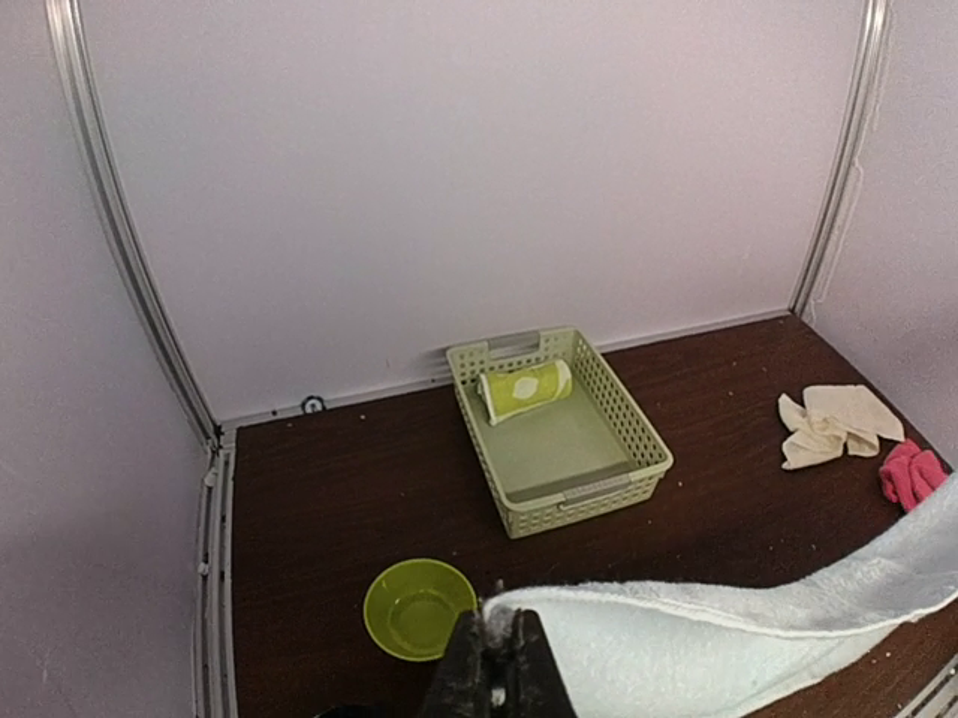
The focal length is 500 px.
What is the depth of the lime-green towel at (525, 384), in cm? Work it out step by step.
Real size ≈ 13.6 cm
Endpoints: (483, 401), (570, 368)
Size in the image = √((570 − 483)² + (401 − 368)²) = 93 px
Depth = focal length × real size ÷ size in the image = 500 × 13.6 ÷ 93 = 73.1 cm
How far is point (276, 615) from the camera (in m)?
0.490
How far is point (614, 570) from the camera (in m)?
0.538
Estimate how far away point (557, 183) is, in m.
0.664
